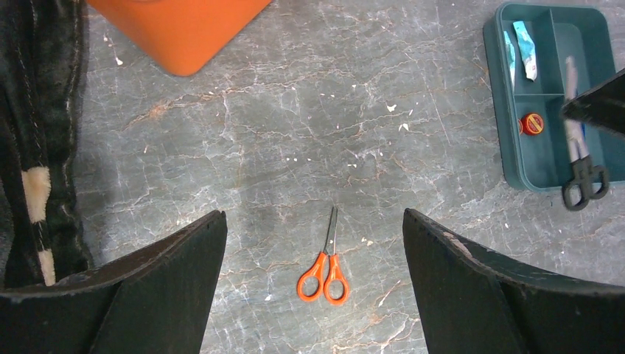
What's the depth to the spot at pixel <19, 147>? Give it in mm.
approximately 249 millimeters

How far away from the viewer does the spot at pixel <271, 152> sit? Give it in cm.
approximately 30.9 centimeters

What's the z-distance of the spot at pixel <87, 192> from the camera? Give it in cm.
approximately 27.2 centimeters

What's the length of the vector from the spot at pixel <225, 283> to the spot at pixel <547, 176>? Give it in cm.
approximately 37.3 centimeters

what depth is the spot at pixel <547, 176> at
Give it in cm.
approximately 36.9 centimeters

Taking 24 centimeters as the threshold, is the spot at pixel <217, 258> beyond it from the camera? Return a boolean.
false

